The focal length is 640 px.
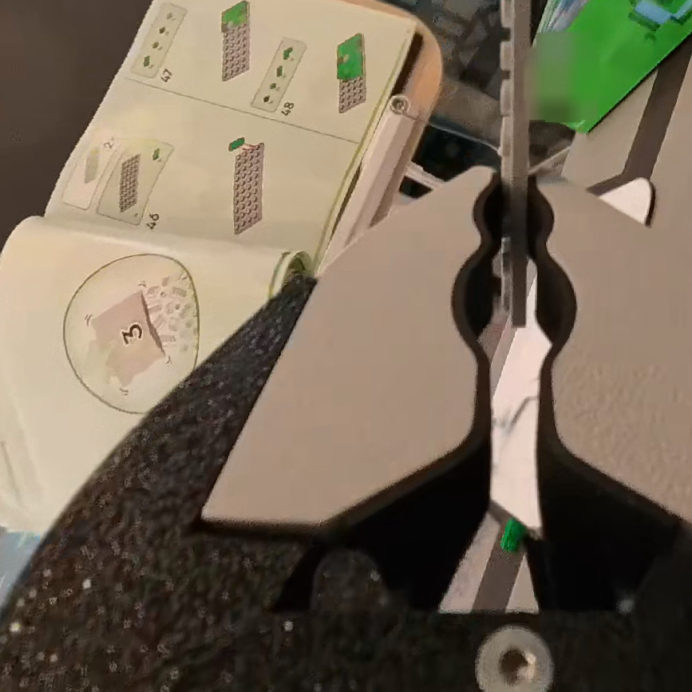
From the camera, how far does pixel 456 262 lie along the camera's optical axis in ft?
0.32

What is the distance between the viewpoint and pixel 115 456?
0.267ft

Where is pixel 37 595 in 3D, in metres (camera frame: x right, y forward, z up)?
(-0.025, 0.072, -0.020)

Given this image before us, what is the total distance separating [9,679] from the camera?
6.7cm

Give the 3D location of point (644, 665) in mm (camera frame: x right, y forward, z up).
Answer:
(24, 51, -24)

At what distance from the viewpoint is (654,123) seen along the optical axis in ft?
1.29

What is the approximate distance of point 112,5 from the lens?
44.9 cm

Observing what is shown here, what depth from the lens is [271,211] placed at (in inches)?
15.90

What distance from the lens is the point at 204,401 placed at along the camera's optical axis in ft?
0.28

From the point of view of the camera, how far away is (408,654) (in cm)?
5.6

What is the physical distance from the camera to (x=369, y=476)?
73 mm
